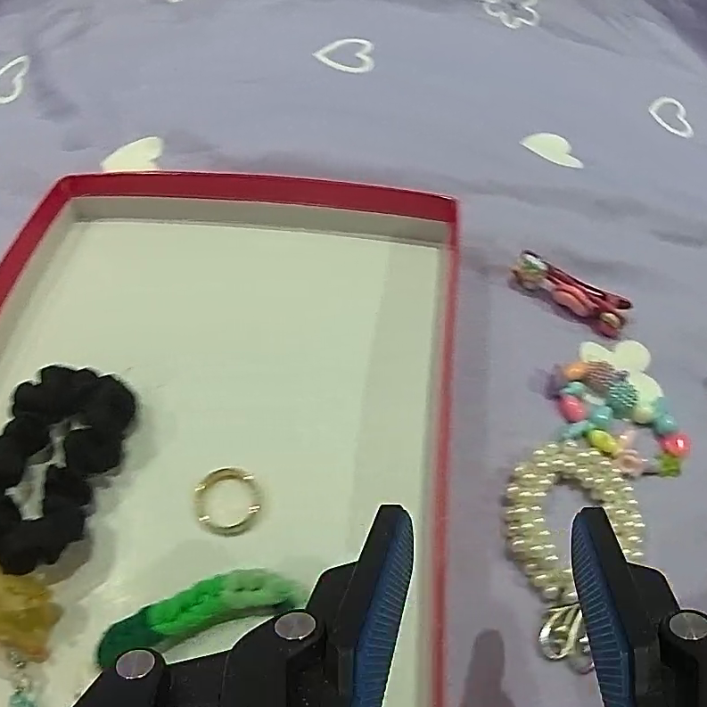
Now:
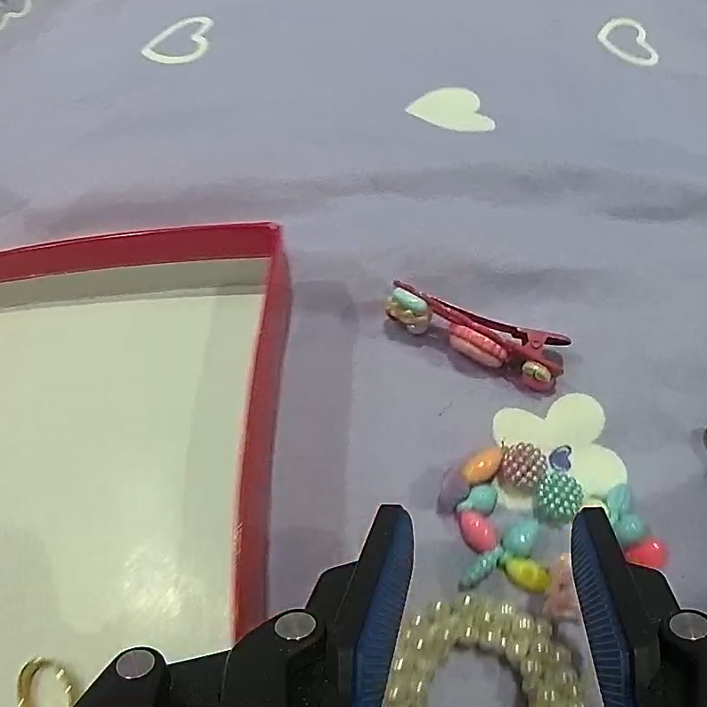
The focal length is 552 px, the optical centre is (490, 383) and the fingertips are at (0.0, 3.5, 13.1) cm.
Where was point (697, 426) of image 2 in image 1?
out of view
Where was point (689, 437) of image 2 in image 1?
[703, 381]
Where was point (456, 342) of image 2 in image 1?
[559, 296]
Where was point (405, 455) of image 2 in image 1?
[523, 361]
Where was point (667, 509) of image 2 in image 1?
[688, 420]
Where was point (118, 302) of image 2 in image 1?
[302, 233]
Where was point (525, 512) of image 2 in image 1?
[600, 405]
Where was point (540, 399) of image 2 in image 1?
[609, 340]
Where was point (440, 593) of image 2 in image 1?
[549, 441]
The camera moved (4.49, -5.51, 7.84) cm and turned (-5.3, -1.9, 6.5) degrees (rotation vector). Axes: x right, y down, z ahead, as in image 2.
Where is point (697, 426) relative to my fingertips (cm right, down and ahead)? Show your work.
Same point in image 1: out of view, so can't triangulate
Depth ≈ 17.8 cm
Right of the camera ≈ 7.0 cm
Down from the camera ≈ 1.5 cm
Offset = (right, down, depth) − fingertips = (7.0, 1.5, 17.8) − (0.0, 3.5, 13.1) = (7.0, -2.0, 4.7) cm
Between the fingers? no
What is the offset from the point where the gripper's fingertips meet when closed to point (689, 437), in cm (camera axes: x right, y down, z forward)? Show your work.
Same point in image 1: (703, 381)
Lens distortion: small
Corrected for the turn = (703, 381) rotated by (5.3, 1.9, -6.5) degrees = (721, 304)
Parallax in y = 304 − 437 = -133 px
Pixels from centre = 304 − 383 = -79 px
Depth = (focal length × move down − pixels from centre × move ahead) ÷ parallax = (552 × (-5.51) − (-79) × 7.84) ÷ (-133) = (-3041.52 − (-619.36)) ÷ (-133) = -2422.16 ÷ (-133) = 18.2 cm
Right of the camera ≈ 6.9 cm
Down from the camera ≈ 1.9 cm
Offset = (right, down, depth) − fingertips = (6.9, 1.9, 18.2) − (0.0, 3.5, 13.1) = (6.9, -1.6, 5.1) cm
Between the fingers? no
